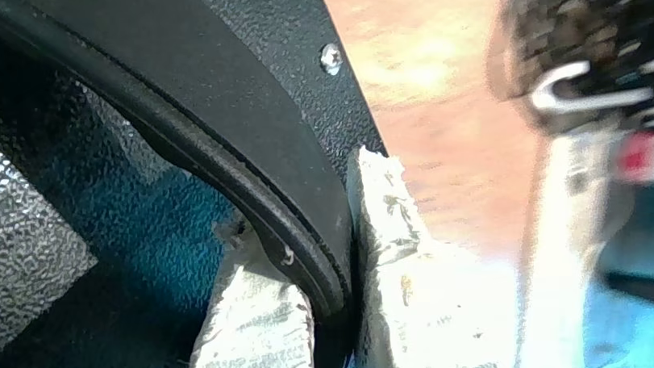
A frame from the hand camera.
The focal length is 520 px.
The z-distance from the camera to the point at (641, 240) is 88.6 cm.
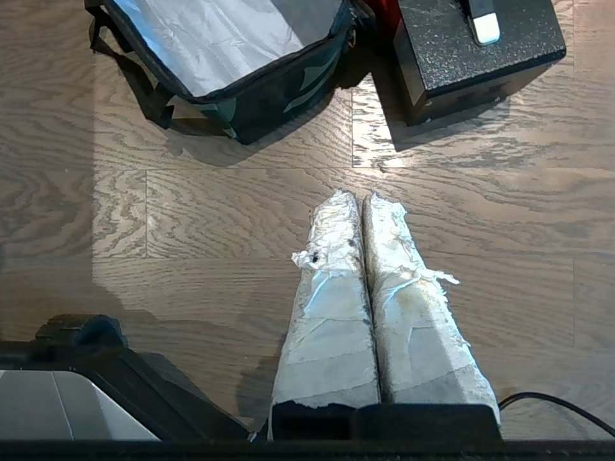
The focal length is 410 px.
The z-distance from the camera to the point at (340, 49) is 48.4 cm.
